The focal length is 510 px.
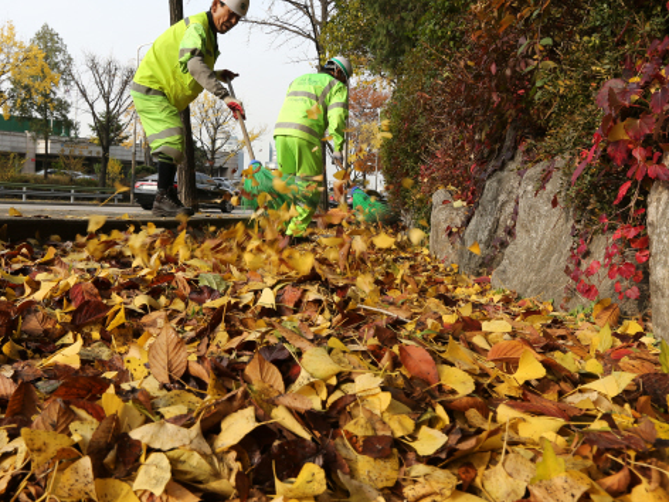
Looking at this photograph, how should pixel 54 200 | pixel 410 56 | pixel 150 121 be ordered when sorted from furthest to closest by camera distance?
pixel 54 200, pixel 410 56, pixel 150 121

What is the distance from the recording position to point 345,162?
573 centimetres

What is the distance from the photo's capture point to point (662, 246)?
2.13m

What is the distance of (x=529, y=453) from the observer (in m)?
1.05

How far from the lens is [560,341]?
210cm

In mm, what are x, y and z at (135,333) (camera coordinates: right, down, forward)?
(-644, 268, 1605)

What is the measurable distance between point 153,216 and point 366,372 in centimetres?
388

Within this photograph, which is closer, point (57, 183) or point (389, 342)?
point (389, 342)

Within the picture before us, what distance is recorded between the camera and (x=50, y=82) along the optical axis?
27.8 meters

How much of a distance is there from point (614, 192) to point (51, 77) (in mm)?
31893

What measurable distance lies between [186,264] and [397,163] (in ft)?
17.4

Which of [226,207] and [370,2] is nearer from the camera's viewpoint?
[370,2]

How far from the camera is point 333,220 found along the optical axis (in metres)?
3.23

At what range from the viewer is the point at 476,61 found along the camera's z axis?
13.5ft

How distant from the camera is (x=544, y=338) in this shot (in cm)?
199

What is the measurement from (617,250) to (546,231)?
0.66 meters

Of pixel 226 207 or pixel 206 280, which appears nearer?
pixel 206 280

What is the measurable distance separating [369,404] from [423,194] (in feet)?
15.9

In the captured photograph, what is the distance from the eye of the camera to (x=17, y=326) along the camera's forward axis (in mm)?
1488

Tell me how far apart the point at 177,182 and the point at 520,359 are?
5988 mm

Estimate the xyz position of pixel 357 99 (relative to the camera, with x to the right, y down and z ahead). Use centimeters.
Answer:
(164, -1100, 3742)

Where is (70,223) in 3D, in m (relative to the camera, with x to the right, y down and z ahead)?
(-1.76, -0.18, 3.26)

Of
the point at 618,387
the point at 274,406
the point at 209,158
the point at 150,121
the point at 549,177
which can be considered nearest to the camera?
the point at 274,406
